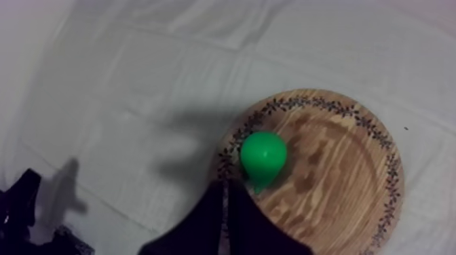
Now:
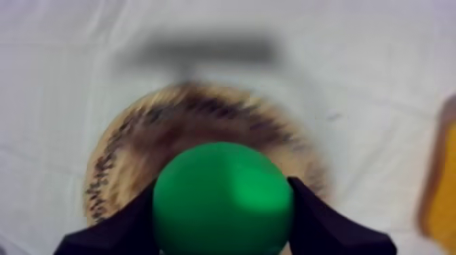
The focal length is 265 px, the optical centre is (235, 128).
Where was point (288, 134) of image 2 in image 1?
[378, 133]
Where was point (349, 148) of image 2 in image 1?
[414, 150]
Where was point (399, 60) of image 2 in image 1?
[446, 95]
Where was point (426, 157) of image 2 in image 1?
out of view
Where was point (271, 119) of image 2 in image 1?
[368, 121]
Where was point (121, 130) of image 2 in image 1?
[261, 112]
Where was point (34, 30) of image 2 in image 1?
[183, 24]
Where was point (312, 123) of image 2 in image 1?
[391, 129]
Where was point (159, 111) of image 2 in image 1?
[293, 103]
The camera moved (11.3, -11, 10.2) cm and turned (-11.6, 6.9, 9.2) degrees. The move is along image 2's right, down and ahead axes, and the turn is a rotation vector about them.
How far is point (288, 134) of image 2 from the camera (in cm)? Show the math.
In image 1: (378, 133)
Lens distortion: too large to triangulate
Estimated depth ≈ 28.6 cm
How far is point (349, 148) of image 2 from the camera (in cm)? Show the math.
In image 1: (414, 150)
Lens distortion: too large to triangulate
Estimated depth ≈ 29.8 cm
